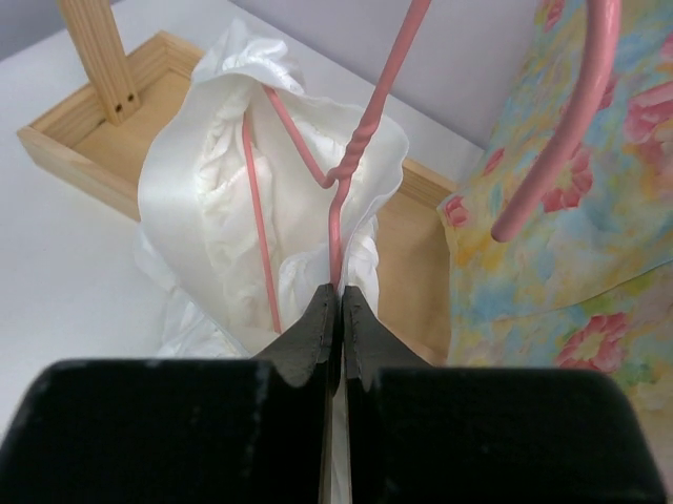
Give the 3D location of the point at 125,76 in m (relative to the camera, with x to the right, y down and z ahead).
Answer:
(-0.258, -0.206, 0.493)

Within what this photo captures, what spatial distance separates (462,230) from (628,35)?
0.166 metres

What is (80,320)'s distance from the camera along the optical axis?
406 mm

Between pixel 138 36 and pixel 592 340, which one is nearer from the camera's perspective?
pixel 592 340

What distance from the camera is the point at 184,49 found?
54.6cm

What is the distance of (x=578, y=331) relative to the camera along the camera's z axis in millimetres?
231

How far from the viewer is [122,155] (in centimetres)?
49.9

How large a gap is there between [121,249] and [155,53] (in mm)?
271

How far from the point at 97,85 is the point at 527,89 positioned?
0.455 metres

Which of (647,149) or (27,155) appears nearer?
(647,149)

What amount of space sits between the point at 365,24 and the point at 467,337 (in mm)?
490

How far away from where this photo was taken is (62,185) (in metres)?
0.470

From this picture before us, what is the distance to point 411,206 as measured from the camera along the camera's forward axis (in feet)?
1.814

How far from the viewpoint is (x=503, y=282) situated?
0.989ft

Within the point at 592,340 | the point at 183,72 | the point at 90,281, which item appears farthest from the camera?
the point at 183,72

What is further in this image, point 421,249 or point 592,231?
point 421,249

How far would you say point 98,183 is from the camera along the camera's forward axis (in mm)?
433

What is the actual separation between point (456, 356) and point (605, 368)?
5.18 inches

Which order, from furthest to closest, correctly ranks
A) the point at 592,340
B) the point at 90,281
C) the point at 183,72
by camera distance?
the point at 183,72 > the point at 90,281 > the point at 592,340

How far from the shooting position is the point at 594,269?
0.243 meters

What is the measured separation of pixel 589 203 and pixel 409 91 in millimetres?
456

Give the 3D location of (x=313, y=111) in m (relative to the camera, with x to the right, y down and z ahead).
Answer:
(-0.015, -0.072, 0.217)

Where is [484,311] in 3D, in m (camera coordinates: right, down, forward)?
(0.106, 0.046, 0.312)
